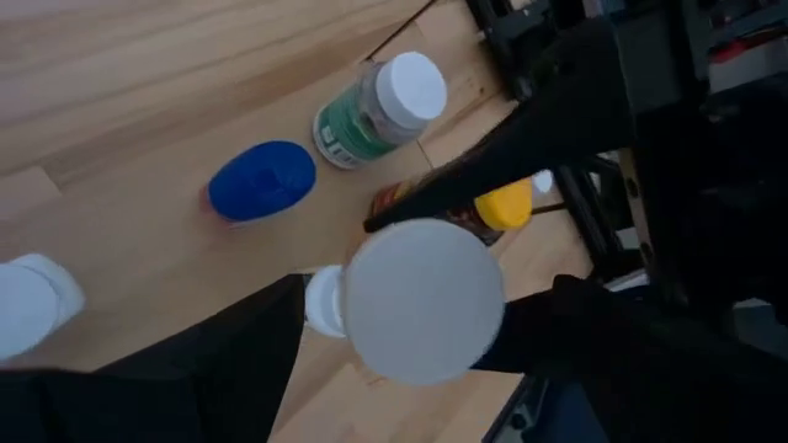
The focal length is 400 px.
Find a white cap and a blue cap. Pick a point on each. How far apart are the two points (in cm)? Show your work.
White cap: at (409, 84), depth ~ 26.5 cm
Blue cap: at (261, 183), depth ~ 22.1 cm
Difference in the image plane ~ 10.9 cm
Depth difference = 26.5 - 22.1 = 4.4 cm
Distance = sqrt(difference in the image plane**2 + depth difference**2) = sqrt(10.9**2 + 4.4**2) = 11.8 cm
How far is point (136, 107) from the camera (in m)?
0.309
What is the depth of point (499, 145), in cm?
10.7
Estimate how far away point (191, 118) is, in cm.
33.2
